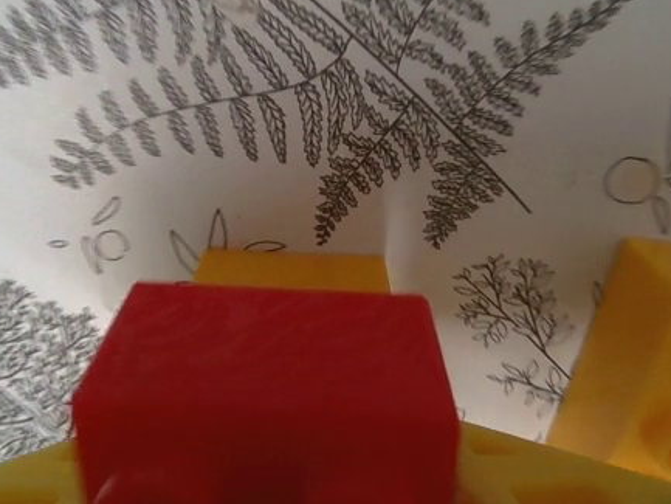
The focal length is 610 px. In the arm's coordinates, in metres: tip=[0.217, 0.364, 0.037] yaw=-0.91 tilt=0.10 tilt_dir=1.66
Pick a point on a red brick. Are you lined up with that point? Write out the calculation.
Red brick: pixel (267, 422)
Going straight down, the gripper lands at: (293, 358)
Error right in the image ≈ 0.001 m
Error up in the image ≈ 0.027 m (measured in the arm's xy plane; from this camera angle, the point appears below the landing spot)
Image right, in the arm's axes = (cos(yaw), sin(yaw)) = (cos(-0.91), sin(-0.91)) = (0.614, -0.790)
Image up, in the arm's axes = (-sin(yaw), cos(yaw)) = (0.790, 0.614)
Move = error right × image right + error up × image up = 0.001 × (0.614, -0.790) + 0.027 × (0.790, 0.614) = (0.022, 0.016) m
New position = tip + move = (0.217, 0.364) + (0.022, 0.016) = (0.239, 0.380) m
Distance to move = √(0.022² + 0.016²) = 0.027 m
Lined up (within 0.02 m)? 0.027 ≥ 0.02, so no
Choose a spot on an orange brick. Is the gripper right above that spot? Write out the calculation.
Orange brick: pixel (287, 267)
Going straight down, the gripper lands at: (293, 358)
Error right in the image ≈ -0.001 m
Error up in the image ≈ 0.022 m
Image right, in the arm's axes = (cos(yaw), sin(yaw)) = (cos(-0.91), sin(-0.91)) = (0.614, -0.790)
Image up, in the arm's axes = (-sin(yaw), cos(yaw)) = (0.790, 0.614)
Move = error right × image right + error up × image up = -0.001 × (0.614, -0.790) + 0.022 × (0.790, 0.614) = (0.017, 0.014) m
New position = tip + move = (0.217, 0.364) + (0.017, 0.014) = (0.234, 0.378) m
Distance to move = √(0.017² + 0.014²) = 0.022 m
Lined up (within 0.02 m)? 0.022 ≥ 0.02, so no
